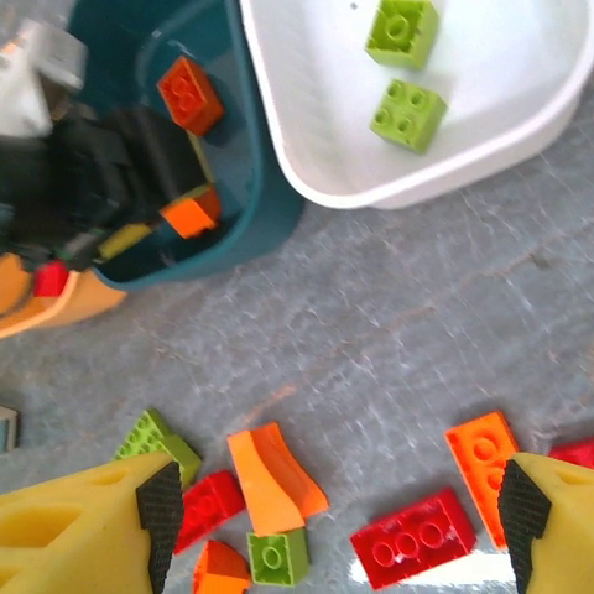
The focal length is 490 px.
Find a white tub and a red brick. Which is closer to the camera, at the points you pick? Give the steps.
White tub: pixel (556, 99), depth ≈ 19.5 cm
Red brick: pixel (413, 535), depth ≈ 26.1 cm
Comparison: 19.5 < 26.1
Closer to the camera: white tub
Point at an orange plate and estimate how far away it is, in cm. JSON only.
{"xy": [484, 452], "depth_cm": 25.5}
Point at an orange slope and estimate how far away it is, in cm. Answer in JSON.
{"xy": [274, 477], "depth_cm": 29.7}
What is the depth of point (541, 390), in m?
0.253
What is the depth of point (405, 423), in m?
0.288
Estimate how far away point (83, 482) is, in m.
0.076
